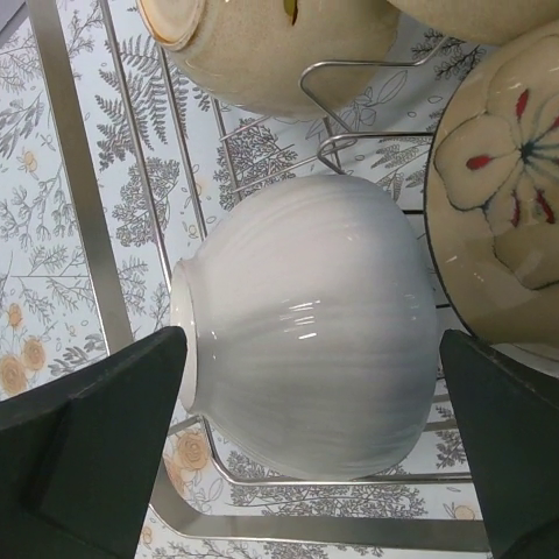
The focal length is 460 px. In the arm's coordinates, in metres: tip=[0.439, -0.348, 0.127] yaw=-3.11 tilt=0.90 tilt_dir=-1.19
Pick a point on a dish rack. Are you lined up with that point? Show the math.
Dish rack: pixel (376, 532)
Spot straight below the gripper: (312, 338)
Error right in the picture ≈ 0.022 m
Error up in the picture ≈ -0.060 m
Picture right, in the arm's axes = (cos(yaw), sin(yaw)) = (cos(-3.11), sin(-3.11)) = (-1.000, -0.032)
Picture up, in the arm's axes = (-sin(yaw), cos(yaw)) = (0.032, -1.000)
Move = error right · picture right + error up · picture up = 0.022 · (-1.000, -0.032) + (-0.060) · (0.032, -1.000) = (-0.024, 0.059) m
Target = tip + move = (0.439, -0.348) + (-0.024, 0.059) = (0.415, -0.289) m
Length of the move = √((-0.024)² + 0.059²) = 0.064 m
Lined up (within 0.02 m)? 0.064 ≥ 0.02, so no
